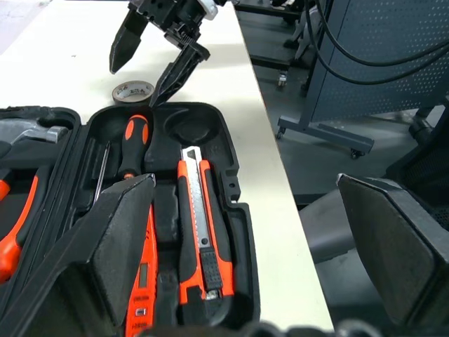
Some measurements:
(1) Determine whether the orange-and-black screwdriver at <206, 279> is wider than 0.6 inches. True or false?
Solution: true
